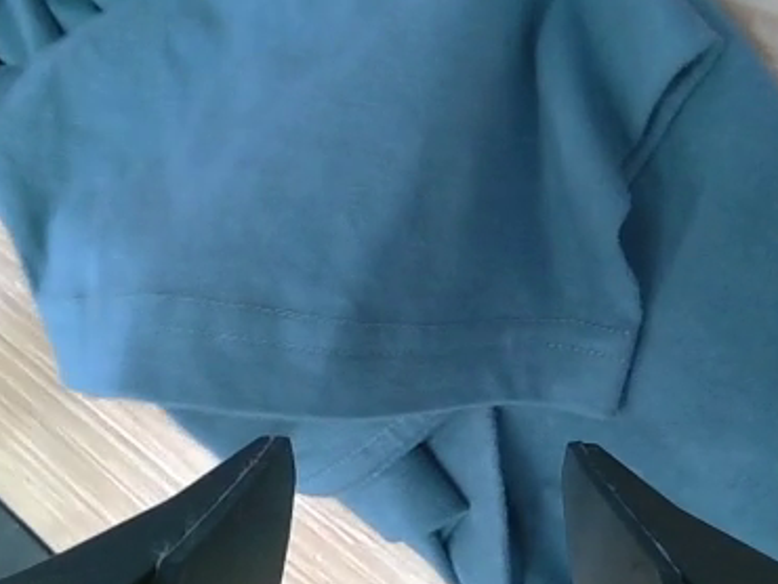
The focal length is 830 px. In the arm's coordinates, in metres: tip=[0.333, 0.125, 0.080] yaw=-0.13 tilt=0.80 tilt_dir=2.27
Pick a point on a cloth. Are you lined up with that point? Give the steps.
Cloth: pixel (381, 160)
Going straight down, the gripper lands at: (565, 372)
Offset right in the picture ~ -0.033 m
Offset up in the picture ~ 0.047 m
Picture right, in the arm's axes = (cos(yaw), sin(yaw)) = (cos(-0.13), sin(-0.13)) = (0.992, -0.130)
Picture up, in the arm's axes = (-sin(yaw), cos(yaw)) = (0.130, 0.992)
Move = offset right * picture right + offset up * picture up = -0.033 * (0.992, -0.130) + 0.047 * (0.130, 0.992) = (-0.027, 0.051) m
Target = tip + move = (0.333, 0.125) + (-0.027, 0.051) = (0.306, 0.176) m
Length of the move = sqrt((-0.027)**2 + 0.051**2) = 0.058 m
Lined up (within 0.02 m)? 0.058 >= 0.02, so no
